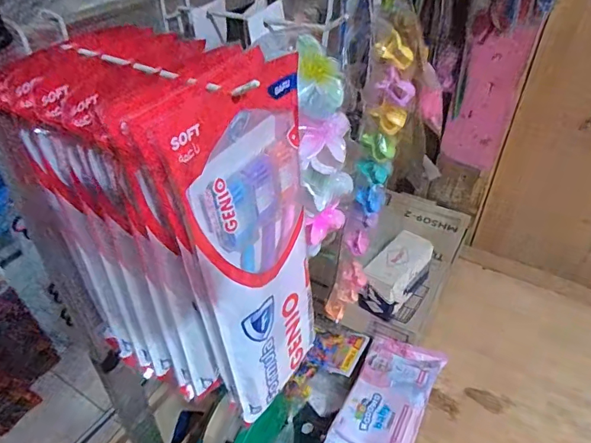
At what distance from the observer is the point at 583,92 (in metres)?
0.682

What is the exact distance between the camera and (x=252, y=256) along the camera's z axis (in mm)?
266

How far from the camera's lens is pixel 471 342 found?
734 mm

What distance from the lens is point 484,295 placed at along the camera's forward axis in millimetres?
820

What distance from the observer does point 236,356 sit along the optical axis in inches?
11.27

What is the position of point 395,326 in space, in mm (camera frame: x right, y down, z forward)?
(143, 149, 638)

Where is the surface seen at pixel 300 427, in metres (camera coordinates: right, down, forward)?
(0.007, 0.283, 0.614)

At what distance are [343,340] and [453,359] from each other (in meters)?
0.178

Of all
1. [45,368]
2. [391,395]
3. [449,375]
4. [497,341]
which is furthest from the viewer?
[45,368]

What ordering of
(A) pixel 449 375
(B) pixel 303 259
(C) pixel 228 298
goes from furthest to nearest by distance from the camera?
(A) pixel 449 375
(B) pixel 303 259
(C) pixel 228 298

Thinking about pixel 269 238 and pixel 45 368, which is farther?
pixel 45 368

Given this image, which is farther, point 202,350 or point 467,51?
point 467,51

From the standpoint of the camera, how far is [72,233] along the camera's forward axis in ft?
0.953

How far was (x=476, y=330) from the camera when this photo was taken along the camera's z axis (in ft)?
2.487

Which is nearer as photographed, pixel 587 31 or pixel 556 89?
pixel 587 31

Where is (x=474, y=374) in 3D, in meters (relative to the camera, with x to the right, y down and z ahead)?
(0.274, 0.233, 0.684)

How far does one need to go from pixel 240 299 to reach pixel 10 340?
2.809 feet

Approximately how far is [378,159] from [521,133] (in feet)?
1.456

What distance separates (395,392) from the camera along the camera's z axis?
0.590m

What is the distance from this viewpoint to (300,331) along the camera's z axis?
1.121 feet

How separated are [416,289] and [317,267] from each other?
0.515ft

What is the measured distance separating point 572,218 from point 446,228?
0.219 metres

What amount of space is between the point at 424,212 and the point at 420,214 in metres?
0.011
